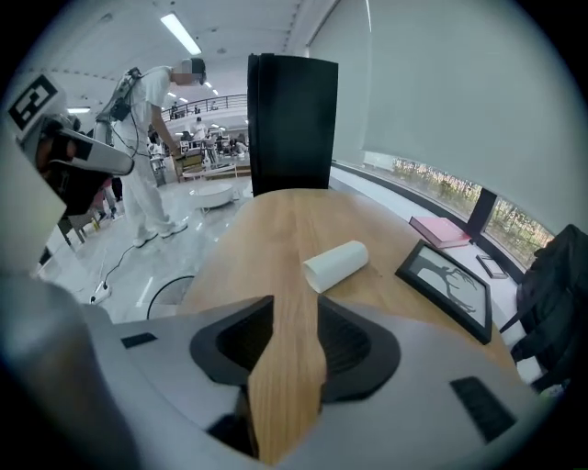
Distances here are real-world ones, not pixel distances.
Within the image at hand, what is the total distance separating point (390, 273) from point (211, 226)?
1335 millimetres

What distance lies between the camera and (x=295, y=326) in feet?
0.461

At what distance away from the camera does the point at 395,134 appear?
1.968 ft

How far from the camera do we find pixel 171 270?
726 millimetres

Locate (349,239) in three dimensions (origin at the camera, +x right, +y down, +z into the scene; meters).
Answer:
(0.118, 0.017, 0.282)

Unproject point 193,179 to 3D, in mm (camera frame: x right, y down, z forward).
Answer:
(-2553, -1319, 2976)

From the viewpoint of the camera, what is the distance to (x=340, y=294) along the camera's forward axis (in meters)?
0.175

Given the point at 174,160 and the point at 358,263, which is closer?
the point at 358,263

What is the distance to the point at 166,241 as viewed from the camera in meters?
0.959

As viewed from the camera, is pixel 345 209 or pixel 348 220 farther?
pixel 345 209

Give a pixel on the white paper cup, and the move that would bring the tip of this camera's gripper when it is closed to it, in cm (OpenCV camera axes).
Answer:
(336,264), offset (6.6, -0.7, 7.6)

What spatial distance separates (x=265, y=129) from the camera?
519 millimetres

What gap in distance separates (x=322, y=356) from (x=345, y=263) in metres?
0.120

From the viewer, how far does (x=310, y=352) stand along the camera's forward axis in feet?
0.380

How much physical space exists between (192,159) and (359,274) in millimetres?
4048

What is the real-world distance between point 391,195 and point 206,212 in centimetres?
170.6

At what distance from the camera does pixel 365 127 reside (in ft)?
2.625

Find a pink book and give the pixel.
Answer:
[444,231]

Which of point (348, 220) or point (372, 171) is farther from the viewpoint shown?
point (372, 171)
